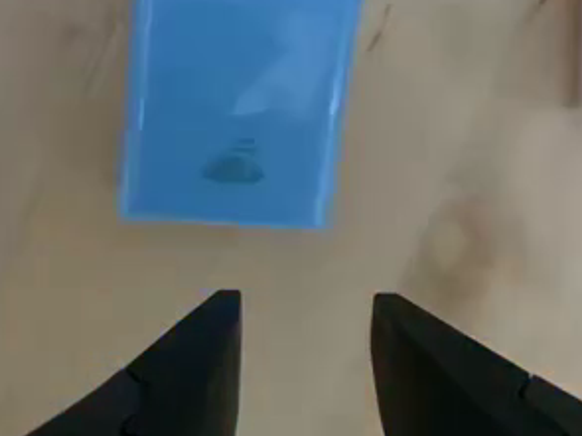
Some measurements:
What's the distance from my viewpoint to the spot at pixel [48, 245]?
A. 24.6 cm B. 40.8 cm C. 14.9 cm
C

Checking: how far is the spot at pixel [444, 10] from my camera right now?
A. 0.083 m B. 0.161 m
B

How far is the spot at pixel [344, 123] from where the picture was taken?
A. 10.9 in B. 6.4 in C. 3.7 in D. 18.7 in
B

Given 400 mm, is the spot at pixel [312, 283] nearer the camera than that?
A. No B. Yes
B

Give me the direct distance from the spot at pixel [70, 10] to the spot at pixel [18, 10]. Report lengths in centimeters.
1.1 cm

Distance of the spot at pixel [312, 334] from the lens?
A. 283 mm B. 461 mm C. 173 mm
C

